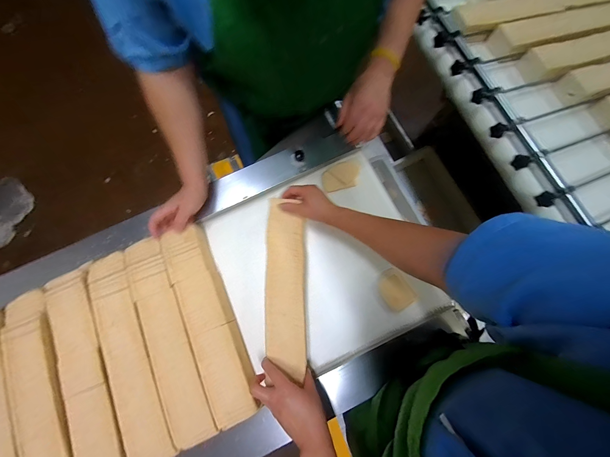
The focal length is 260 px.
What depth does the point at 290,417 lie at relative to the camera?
0.406 meters

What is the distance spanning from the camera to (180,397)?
0.473m

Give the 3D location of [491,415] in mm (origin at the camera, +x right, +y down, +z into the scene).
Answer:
(139, 140, 195)

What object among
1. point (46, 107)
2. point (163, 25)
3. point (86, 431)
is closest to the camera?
point (163, 25)

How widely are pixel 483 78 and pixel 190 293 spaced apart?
2.794 feet

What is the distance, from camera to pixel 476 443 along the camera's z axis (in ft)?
0.642

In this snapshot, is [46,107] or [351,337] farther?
[46,107]

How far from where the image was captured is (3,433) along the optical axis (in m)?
0.465

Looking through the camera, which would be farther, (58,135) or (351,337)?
(58,135)

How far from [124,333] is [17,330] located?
21.1 centimetres

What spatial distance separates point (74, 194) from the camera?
1.595 metres

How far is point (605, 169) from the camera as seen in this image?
26.42 inches

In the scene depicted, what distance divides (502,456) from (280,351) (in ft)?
1.192

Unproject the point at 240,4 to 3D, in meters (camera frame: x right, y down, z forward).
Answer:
(-0.091, -0.314, 0.369)

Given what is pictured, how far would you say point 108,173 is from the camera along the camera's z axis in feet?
5.331

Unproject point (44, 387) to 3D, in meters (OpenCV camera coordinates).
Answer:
(-0.476, 0.291, 0.479)

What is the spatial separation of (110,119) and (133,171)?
1.048 ft

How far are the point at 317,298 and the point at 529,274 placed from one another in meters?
0.390

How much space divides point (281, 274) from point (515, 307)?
365 mm

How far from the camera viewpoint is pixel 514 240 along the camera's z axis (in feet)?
0.908

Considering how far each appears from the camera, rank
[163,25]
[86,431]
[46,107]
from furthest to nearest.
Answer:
[46,107] > [86,431] > [163,25]

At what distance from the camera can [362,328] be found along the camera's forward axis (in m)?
0.548
